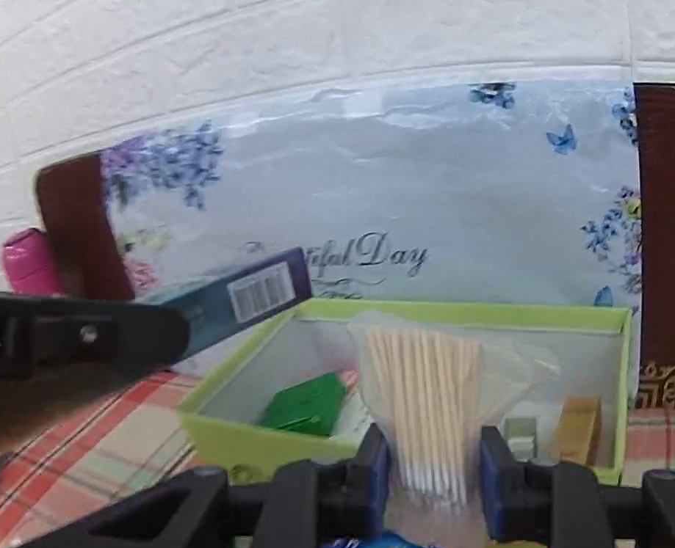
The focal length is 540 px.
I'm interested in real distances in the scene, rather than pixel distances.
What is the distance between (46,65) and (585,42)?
1.817 ft

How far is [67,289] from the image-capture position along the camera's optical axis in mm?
641

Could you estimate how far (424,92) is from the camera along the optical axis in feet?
1.180

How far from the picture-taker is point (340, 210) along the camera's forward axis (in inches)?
16.37

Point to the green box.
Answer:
(619, 395)

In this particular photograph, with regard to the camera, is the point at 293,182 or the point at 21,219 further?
the point at 21,219

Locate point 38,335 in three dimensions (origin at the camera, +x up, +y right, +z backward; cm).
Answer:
(-1.2, -6.4, -10.3)

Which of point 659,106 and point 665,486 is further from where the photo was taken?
point 659,106

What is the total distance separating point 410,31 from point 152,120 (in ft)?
0.875

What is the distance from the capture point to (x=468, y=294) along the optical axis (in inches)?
15.58

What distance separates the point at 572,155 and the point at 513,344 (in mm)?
143

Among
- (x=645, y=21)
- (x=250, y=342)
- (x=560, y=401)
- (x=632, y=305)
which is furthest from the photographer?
(x=250, y=342)

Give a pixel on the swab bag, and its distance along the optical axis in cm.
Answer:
[429,408], 13.2 cm

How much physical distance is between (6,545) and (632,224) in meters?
0.558

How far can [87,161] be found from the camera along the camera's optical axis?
1.748ft

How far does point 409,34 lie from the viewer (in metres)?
0.363

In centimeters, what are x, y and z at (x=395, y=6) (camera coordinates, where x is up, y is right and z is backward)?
(19.2, 3.5, -35.8)

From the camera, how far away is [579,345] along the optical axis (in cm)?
35.7

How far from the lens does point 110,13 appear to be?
0.468 metres
